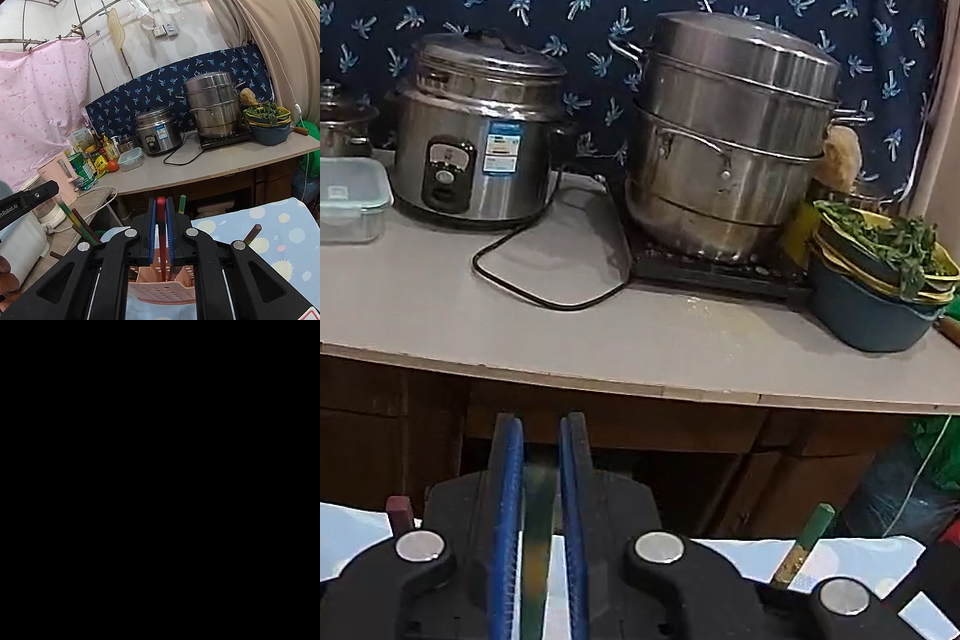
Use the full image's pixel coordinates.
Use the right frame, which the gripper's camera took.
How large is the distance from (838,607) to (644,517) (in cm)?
3.6

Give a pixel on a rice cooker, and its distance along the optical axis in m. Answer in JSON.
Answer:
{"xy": [476, 148], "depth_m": 0.762}

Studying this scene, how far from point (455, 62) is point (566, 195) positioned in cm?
37.2

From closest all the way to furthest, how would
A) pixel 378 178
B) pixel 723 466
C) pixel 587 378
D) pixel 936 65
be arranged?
pixel 587 378, pixel 378 178, pixel 723 466, pixel 936 65

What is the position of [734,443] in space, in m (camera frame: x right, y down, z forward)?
(0.144, 0.183, 0.875)

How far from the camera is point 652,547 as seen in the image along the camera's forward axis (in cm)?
8.1

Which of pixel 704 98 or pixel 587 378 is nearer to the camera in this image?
pixel 587 378

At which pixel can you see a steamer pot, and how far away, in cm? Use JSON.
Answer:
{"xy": [730, 155], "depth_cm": 74.3}

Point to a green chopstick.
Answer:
(537,578)

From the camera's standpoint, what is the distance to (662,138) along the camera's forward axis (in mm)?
774

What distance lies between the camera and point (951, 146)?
1.04 m

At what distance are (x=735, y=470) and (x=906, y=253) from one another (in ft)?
1.43

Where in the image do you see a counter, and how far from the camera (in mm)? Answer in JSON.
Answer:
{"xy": [519, 323], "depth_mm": 667}

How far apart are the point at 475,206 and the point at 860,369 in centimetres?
58.0

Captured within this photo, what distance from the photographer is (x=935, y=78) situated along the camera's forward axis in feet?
3.40

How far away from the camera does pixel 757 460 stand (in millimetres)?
924

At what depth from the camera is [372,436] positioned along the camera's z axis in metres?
0.76

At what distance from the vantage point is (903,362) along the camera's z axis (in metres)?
0.82

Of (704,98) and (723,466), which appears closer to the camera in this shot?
(704,98)

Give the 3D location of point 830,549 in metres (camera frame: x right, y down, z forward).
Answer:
(0.184, 0.215, 0.514)

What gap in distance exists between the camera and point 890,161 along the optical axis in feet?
3.50
